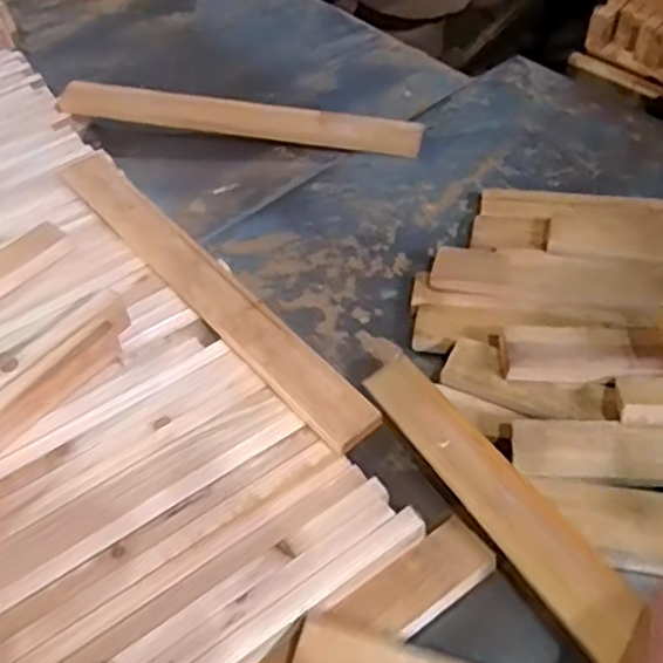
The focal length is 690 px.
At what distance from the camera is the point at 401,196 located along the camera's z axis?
88.2 cm

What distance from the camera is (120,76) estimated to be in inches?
44.08

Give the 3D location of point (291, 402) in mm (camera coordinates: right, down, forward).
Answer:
(-36, 63, 613)

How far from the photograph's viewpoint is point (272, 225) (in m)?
0.851

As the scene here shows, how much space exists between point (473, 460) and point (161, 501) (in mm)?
262

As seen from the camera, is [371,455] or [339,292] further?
[339,292]

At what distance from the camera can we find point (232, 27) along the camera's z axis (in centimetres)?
116.6

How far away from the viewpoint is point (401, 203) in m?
0.872

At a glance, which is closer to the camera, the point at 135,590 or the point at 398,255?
the point at 135,590

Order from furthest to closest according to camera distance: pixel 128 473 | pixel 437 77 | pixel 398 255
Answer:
1. pixel 437 77
2. pixel 398 255
3. pixel 128 473

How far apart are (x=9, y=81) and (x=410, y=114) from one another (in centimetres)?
60.2

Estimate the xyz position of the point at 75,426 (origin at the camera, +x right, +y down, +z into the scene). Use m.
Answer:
(-0.232, 0.087, 0.626)

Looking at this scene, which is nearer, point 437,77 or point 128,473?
point 128,473

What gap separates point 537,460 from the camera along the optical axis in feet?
1.881

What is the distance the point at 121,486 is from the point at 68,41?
0.954m

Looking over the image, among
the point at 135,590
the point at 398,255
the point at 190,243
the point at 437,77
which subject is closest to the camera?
the point at 135,590

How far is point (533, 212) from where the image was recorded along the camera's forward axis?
80.5 centimetres

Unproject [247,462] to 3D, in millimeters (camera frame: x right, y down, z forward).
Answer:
(-72, 112, 593)

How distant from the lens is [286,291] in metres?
0.784

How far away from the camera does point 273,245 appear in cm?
82.7

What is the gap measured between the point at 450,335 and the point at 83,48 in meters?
0.884

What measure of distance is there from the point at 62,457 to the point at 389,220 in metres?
0.465

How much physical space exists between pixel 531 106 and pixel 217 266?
1.751 feet
